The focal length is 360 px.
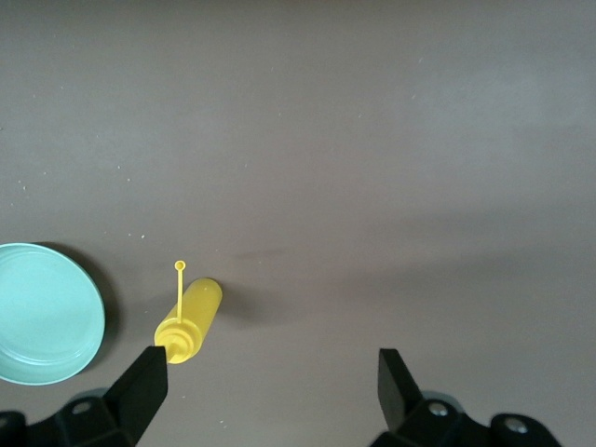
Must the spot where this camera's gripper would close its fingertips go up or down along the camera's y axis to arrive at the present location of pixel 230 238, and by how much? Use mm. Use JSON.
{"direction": "up", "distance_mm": 41}

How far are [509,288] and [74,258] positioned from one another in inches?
23.70

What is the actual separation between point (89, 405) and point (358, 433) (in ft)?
1.717

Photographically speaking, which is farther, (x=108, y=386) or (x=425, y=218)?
(x=108, y=386)

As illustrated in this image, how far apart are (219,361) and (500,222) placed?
436 mm

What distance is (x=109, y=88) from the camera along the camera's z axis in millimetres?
449

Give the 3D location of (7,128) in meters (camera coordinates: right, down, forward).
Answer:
(-0.373, -0.123, 0.456)

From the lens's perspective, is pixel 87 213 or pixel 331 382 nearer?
pixel 87 213

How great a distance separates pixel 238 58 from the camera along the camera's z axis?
17.55 inches

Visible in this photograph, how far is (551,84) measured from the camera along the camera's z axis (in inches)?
17.99

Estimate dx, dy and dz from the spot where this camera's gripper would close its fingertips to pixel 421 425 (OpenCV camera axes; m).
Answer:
(0.044, -0.005, -0.066)

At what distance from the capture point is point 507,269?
19.55 inches

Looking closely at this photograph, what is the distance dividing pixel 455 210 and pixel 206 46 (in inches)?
15.14

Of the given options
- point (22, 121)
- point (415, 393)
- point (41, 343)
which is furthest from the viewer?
point (41, 343)

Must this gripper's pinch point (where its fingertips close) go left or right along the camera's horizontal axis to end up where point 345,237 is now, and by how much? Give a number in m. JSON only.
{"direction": "right", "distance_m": 0.071}

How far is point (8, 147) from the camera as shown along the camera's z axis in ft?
1.507

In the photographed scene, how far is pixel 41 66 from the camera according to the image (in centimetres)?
44.4

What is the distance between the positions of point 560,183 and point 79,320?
2.228ft

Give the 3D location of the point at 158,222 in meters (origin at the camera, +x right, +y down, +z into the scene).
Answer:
(-0.188, -0.004, 0.478)

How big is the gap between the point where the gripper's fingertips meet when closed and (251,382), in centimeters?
39.7

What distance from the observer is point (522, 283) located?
50.0 centimetres

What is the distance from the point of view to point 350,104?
1.500 ft

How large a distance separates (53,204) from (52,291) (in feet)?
0.392

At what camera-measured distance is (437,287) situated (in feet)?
1.636

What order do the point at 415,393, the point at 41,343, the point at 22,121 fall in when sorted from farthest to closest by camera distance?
the point at 41,343 → the point at 22,121 → the point at 415,393

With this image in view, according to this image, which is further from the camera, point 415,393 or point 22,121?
point 22,121

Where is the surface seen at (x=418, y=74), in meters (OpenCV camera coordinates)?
(0.149, -0.190, 0.452)
